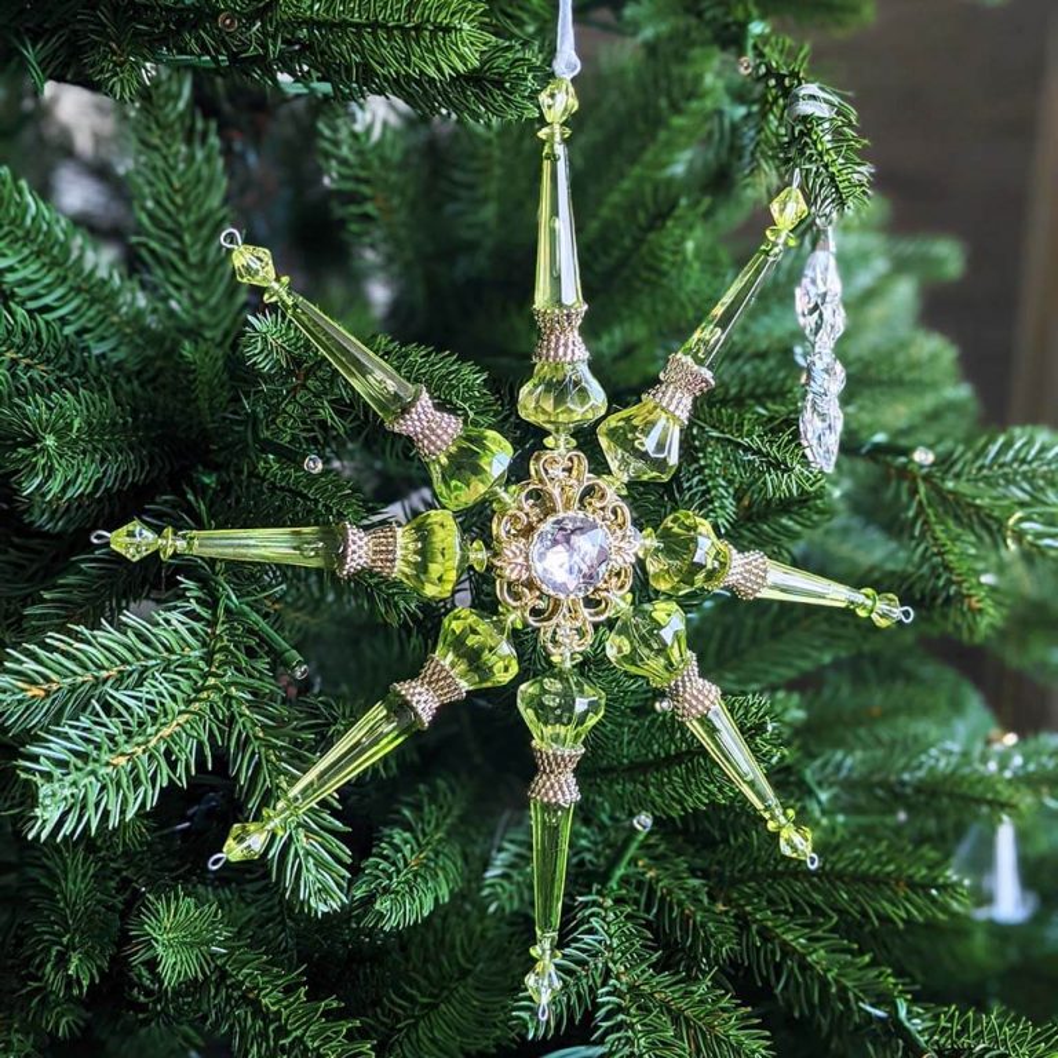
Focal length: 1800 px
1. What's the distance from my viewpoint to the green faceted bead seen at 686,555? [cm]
39.1 centimetres
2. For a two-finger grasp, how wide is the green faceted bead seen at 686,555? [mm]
18 millimetres
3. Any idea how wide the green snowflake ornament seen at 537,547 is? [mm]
174 millimetres
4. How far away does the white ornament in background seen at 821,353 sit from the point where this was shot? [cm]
40.9 centimetres
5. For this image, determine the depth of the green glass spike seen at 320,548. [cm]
38.0 centimetres
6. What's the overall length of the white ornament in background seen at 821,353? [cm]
5.4 centimetres
